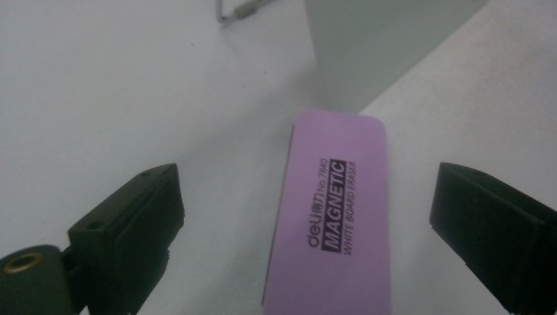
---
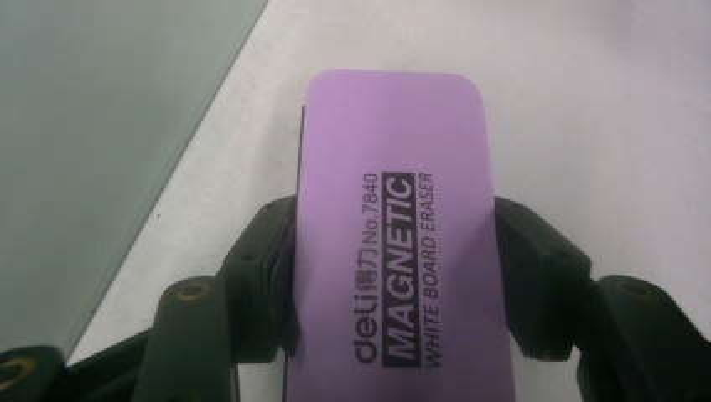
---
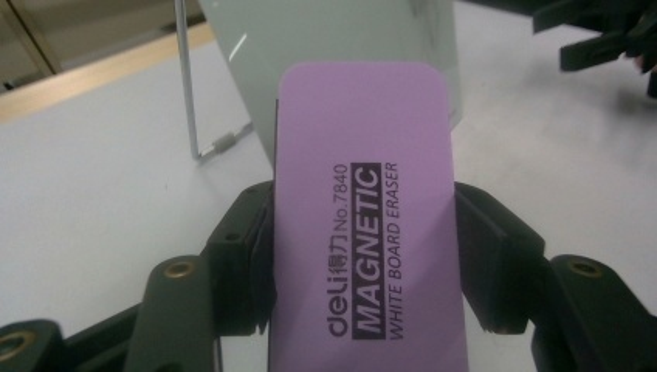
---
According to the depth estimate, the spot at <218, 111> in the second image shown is one hundred thirty millimetres from the camera.
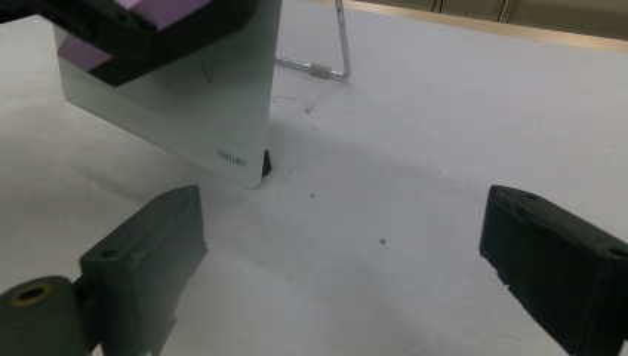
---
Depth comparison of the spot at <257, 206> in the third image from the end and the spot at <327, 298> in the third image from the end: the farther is the spot at <257, 206> in the third image from the end.
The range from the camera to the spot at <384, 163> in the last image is one hundred ninety-seven millimetres.
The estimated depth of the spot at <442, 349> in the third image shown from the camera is seventy-five millimetres.
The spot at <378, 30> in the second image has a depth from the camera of one hundred forty-five millimetres.
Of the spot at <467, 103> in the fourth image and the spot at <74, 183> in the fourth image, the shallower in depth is the spot at <74, 183> in the fourth image.
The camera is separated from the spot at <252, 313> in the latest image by one hundred thirty-two millimetres.
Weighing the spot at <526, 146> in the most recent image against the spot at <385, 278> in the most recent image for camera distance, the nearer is the spot at <385, 278> in the most recent image.
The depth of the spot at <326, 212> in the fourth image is one hundred seventy millimetres.
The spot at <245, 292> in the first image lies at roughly one hundred forty-four millimetres from the camera.
